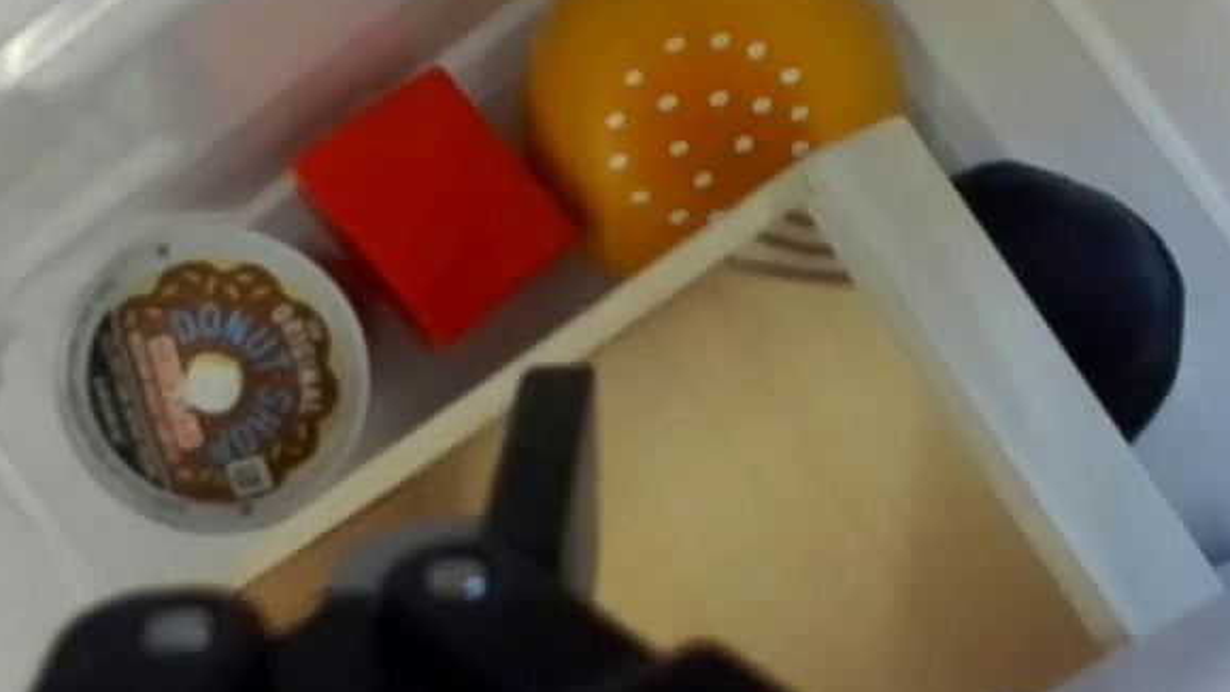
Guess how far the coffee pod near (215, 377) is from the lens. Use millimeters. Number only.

241

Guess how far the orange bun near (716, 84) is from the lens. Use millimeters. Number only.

269

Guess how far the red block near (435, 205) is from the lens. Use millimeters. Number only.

256

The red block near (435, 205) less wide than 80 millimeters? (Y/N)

Y

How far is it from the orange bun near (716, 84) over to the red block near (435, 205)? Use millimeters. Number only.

52

